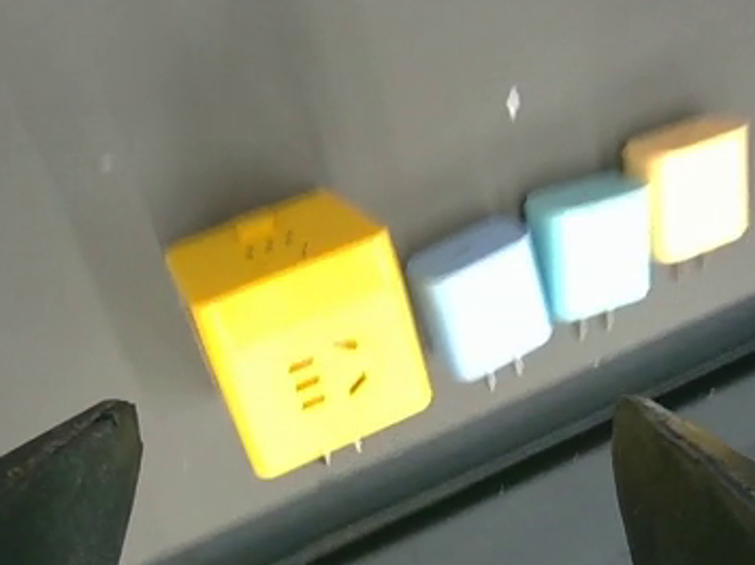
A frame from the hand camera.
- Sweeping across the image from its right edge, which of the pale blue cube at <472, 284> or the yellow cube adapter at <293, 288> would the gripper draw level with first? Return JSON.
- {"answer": "the pale blue cube"}
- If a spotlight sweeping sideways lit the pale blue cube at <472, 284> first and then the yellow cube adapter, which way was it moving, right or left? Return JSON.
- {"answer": "left"}
